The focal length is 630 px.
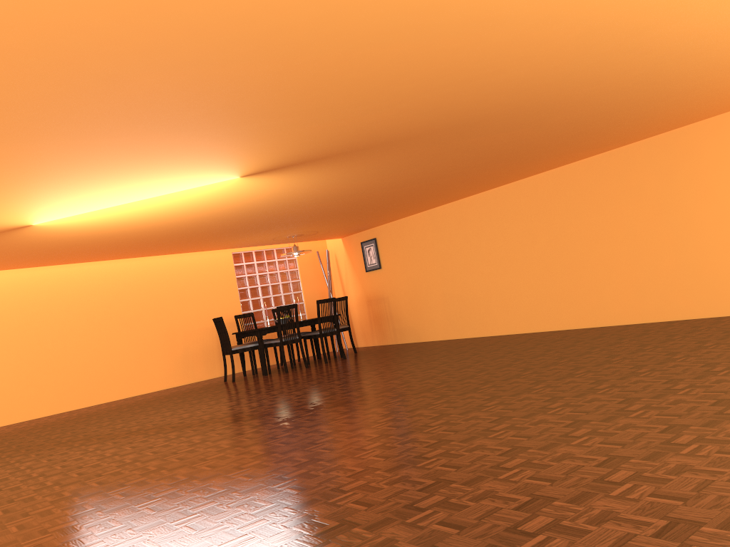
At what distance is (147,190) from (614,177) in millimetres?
4348

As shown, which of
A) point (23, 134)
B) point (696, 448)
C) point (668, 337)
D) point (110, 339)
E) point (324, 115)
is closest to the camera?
point (696, 448)

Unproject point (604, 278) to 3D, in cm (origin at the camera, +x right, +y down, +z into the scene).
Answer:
(242, 5, 638)

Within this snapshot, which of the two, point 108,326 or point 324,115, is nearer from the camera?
point 324,115

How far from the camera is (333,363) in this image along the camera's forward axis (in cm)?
772

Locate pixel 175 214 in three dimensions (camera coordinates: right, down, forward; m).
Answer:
(-1.66, -0.52, 5.51)

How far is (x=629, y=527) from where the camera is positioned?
1.57m

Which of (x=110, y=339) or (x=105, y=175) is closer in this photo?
(x=105, y=175)

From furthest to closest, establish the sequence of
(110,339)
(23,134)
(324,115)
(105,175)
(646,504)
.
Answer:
(110,339)
(105,175)
(324,115)
(23,134)
(646,504)

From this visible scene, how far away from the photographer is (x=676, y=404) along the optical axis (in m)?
2.71

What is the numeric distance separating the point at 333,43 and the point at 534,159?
149 inches

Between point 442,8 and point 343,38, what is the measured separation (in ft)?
1.32

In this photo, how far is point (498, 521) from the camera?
176 centimetres

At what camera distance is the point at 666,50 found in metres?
3.39

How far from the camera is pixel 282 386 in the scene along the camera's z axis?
6.17 m

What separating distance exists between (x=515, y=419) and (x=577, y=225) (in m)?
4.05

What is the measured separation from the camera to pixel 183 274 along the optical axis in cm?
867

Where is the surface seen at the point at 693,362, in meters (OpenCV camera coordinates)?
(1.88, 0.51, 3.61)

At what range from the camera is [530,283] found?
7.11 metres

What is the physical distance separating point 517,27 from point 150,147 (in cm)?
203

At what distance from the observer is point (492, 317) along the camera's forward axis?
761 centimetres

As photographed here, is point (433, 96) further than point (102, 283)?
No

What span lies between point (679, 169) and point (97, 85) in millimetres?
5014
